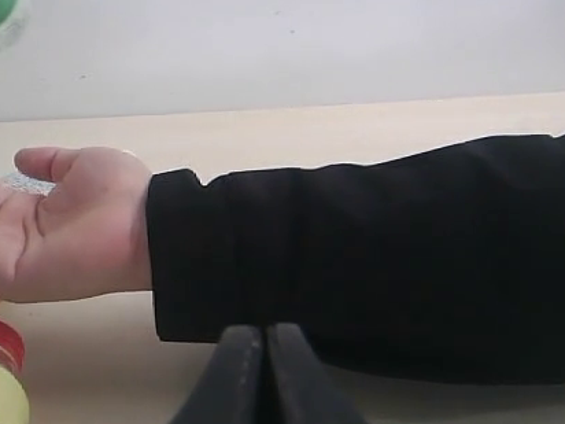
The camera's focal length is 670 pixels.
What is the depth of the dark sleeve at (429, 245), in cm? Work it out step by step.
Physical size ≈ 10.5 cm
Edge pixels: (420, 154), (443, 379)
Size in the image = √((443 − 420)² + (379 − 154)²) = 226 px
Distance = focal length × physical size / size in the image = 670 × 10.5 / 226 = 31.1 cm
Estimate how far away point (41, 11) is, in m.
0.640
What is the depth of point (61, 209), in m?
0.326
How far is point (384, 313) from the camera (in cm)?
29.2
